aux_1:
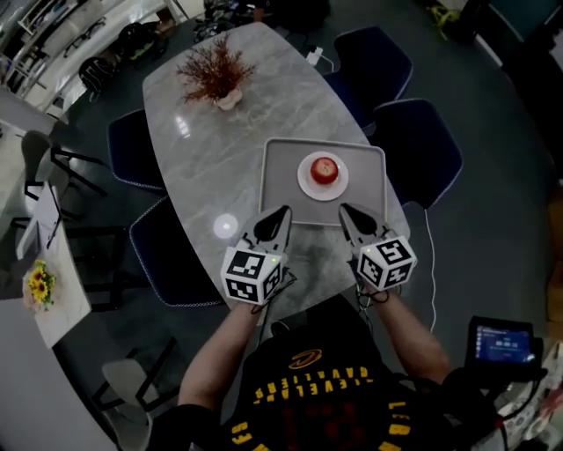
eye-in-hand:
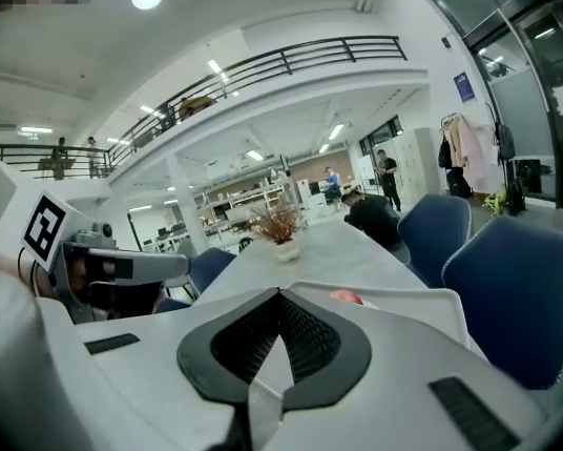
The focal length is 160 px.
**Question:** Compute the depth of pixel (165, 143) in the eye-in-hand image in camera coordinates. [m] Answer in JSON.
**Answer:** {"result_m": 2.42}

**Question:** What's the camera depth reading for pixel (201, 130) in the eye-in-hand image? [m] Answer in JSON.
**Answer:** {"result_m": 2.34}

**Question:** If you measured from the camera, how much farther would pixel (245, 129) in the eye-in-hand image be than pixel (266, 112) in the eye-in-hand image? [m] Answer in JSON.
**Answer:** {"result_m": 0.65}

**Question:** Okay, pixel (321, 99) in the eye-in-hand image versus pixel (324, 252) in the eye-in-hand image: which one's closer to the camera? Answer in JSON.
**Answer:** {"result": "pixel (324, 252) in the eye-in-hand image"}

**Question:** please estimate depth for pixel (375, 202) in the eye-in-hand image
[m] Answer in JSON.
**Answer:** {"result_m": 1.66}

